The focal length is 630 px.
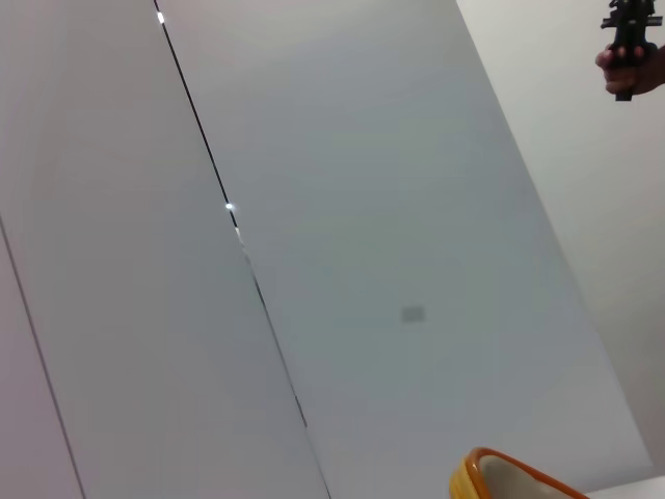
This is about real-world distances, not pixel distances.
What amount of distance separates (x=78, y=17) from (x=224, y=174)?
27.3 cm

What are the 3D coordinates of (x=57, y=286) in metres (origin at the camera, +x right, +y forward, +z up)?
(-0.239, 0.571, -0.030)

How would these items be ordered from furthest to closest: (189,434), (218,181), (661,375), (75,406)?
(661,375)
(218,181)
(189,434)
(75,406)

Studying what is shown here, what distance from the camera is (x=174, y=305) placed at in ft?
2.343

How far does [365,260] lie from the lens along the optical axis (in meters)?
0.853

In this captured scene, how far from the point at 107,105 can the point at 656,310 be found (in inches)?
55.24

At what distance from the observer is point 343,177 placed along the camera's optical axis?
862 mm

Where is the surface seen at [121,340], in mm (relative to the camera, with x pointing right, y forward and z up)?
(-198, 618, -85)

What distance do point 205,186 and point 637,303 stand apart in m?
1.200

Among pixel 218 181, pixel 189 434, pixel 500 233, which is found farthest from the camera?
pixel 218 181

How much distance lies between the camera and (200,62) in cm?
92.7

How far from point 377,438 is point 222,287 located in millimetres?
288

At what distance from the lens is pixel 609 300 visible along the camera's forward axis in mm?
1609

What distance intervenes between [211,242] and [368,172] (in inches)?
9.04

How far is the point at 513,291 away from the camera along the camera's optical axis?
31.12 inches

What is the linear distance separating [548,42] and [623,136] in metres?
0.326

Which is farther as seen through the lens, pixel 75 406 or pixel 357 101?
pixel 357 101

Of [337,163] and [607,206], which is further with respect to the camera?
[607,206]

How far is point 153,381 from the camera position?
2.096 ft

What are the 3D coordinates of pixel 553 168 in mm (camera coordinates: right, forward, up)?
(612, 1713, 225)

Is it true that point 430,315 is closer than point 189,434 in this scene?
No

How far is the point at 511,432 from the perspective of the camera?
791 millimetres

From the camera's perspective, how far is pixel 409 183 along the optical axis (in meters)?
0.832
